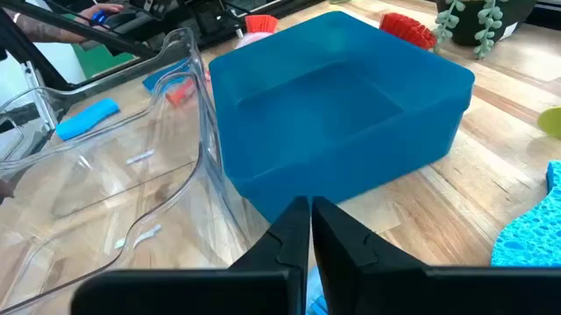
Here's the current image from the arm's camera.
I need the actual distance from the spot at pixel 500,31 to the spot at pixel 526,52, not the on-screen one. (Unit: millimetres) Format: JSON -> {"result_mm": 35}
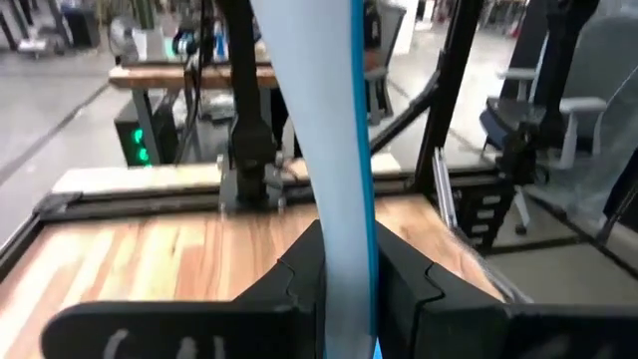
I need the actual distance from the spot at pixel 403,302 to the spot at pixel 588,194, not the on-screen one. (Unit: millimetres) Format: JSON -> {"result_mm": 2396}
